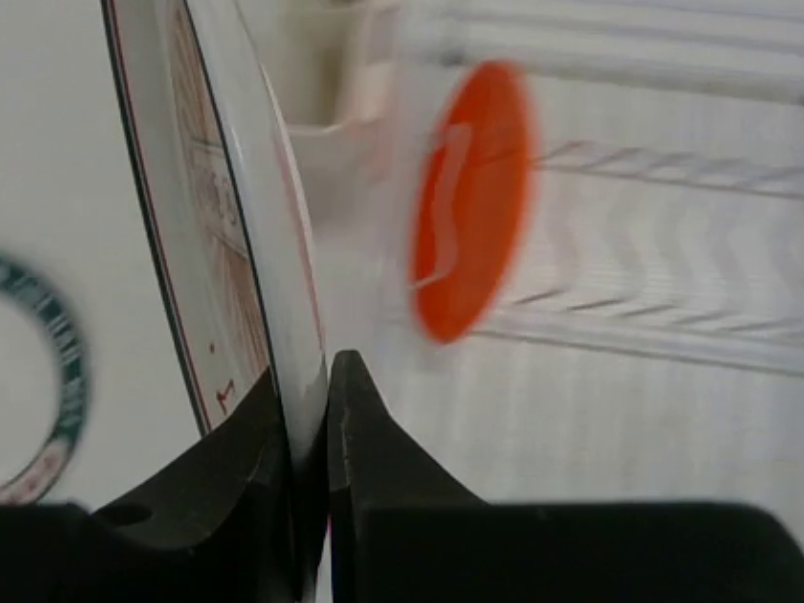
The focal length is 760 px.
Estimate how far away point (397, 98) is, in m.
0.49
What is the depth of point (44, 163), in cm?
50.2
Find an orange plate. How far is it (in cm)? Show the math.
Pixel: (477, 180)
Endpoints: (445, 341), (504, 61)
Size in pixels = √((504 − 445)² + (341 − 61)²) = 286 px
Actual size ≈ 14.5 cm
Depth = focal length × actual size ÷ size in pixels = 760 × 14.5 ÷ 286 = 38.5 cm
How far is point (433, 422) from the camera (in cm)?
45.5
